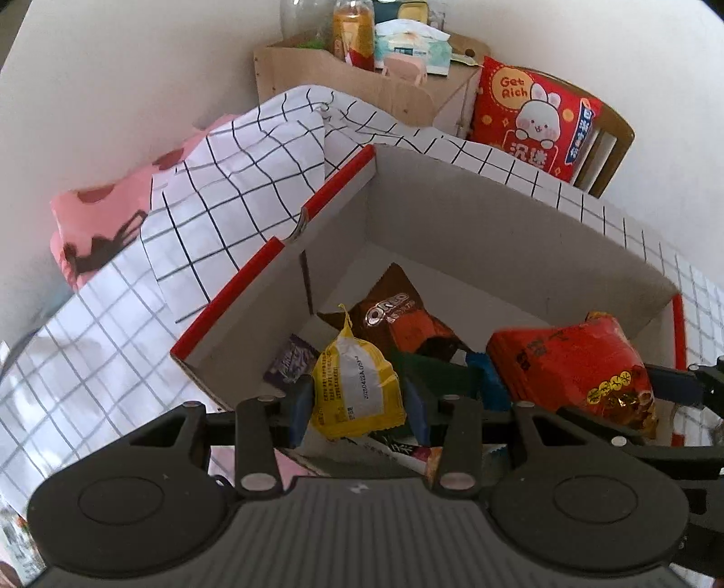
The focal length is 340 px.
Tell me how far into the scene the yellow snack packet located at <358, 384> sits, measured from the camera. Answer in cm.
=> Roughly 13.7 cm from the viewpoint.
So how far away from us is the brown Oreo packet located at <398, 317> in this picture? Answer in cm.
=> Its depth is about 22.0 cm.
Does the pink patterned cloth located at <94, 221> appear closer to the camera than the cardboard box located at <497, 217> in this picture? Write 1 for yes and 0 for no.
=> 0
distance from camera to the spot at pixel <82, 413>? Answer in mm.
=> Its depth is about 197 mm.
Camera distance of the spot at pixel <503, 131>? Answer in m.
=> 0.766 m or so.
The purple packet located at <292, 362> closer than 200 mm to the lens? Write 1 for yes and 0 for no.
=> 0
